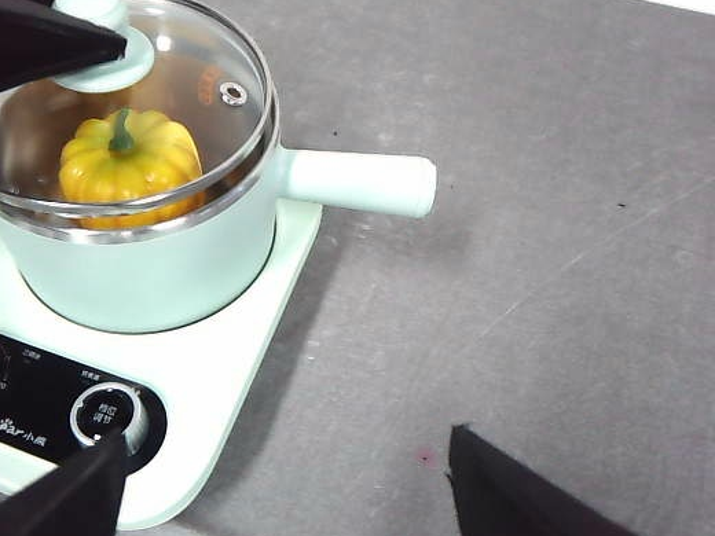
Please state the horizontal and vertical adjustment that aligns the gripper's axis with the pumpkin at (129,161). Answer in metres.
The gripper should go 0.085 metres to the left and 0.021 metres up.
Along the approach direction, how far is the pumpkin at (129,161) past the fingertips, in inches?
9.3 inches from the fingertips.
